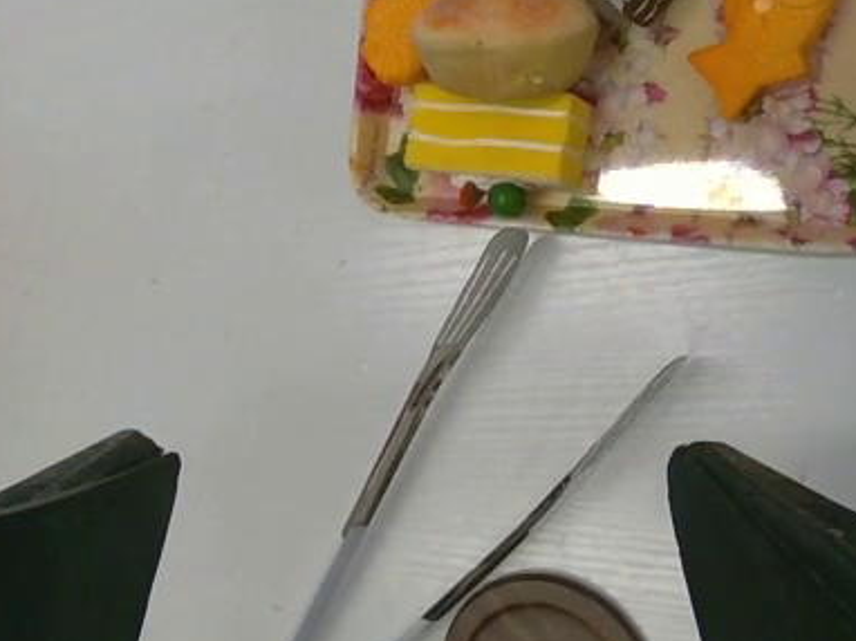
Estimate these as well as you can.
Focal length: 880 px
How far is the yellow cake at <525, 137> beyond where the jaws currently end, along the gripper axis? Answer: Around 7.2 inches forward.
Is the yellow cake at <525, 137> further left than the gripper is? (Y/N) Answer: N.
